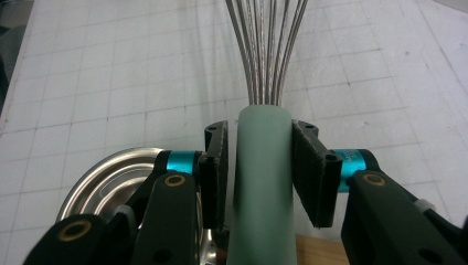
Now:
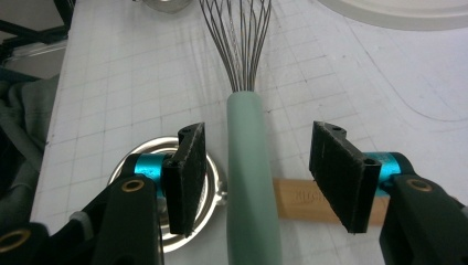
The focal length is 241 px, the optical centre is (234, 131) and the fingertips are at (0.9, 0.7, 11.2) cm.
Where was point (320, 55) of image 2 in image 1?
[373, 48]
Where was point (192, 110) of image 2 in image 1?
[188, 109]
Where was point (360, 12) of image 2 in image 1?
out of view
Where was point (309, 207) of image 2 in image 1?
out of view
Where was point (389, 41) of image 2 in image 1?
out of view
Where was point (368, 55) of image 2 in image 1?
[443, 55]
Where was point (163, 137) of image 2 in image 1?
[145, 145]
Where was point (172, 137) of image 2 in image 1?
[156, 149]
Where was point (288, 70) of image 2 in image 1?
[325, 64]
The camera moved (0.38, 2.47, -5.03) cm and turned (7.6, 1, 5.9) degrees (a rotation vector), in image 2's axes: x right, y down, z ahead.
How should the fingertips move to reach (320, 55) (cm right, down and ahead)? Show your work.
Match in image 1: (373, 48)
Lens distortion: small
With the camera's turn undone = (373, 48) rotated by (-7.6, -1, -5.9) degrees = (355, 70)
Disparity in x = 355 - 320 = 35 px
Pixels from centre = 355 - 234 = 121 px
Depth = (focal length × move right - pixels from centre × move ahead) / disparity = (241 × 0.38 - 121 × (-5.03)) / 35 = (91.58 - (-608.63)) / 35 = 700.21 / 35 = 20.0 cm
Right of the camera = (x - centre x) × depth / focal length = (320 - 234) × 20.0 / 241 = 7.1 cm
Down from the camera = (y - centre y) × depth / focal length = (55 - 131) × 20.0 / 241 = -6.3 cm
From the fingertips = (right, down, depth) - fingertips = (7.1, -6.3, 20.0) - (0.9, 0.7, 11.2) = (6.2, -7.0, 8.8) cm
If I closed now, would that point be between the fingertips? no
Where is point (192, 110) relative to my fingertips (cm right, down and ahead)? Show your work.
Match in image 1: (188, 109)
Lens distortion: small
With the camera's turn undone = (188, 109) rotated by (-7.6, -1, -5.9) degrees = (183, 146)
Disparity in y = 146 - 110 = 36 px
Pixels from centre = 146 - 131 = 15 px
Depth = (focal length × move down - pixels from centre × move ahead) / disparity = (241 × 2.47 - 15 × (-5.03)) / 36 = (595.27 - (-75.45)) / 36 = 670.72 / 36 = 18.6 cm
Right of the camera = (x - centre x) × depth / focal length = (192 - 234) × 18.6 / 241 = -3.2 cm
Down from the camera = (y - centre y) × depth / focal length = (110 - 131) × 18.6 / 241 = -1.6 cm
From the fingertips = (right, down, depth) - fingertips = (-3.2, -1.6, 18.6) - (0.9, 0.7, 11.2) = (-4.1, -2.3, 7.4) cm
If I closed now, would that point be between the fingertips? no
